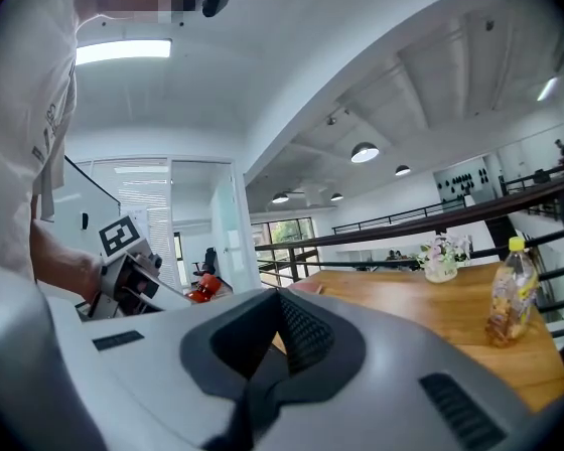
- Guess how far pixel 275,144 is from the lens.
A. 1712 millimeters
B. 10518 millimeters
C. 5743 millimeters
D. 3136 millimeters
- A
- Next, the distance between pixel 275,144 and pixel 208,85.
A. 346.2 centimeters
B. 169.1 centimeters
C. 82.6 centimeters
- B
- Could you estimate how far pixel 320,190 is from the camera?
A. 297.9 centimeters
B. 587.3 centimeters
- B
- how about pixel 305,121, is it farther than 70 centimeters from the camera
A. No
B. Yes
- B
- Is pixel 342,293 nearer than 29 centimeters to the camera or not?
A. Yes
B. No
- B
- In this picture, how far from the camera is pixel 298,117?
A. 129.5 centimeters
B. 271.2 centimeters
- A
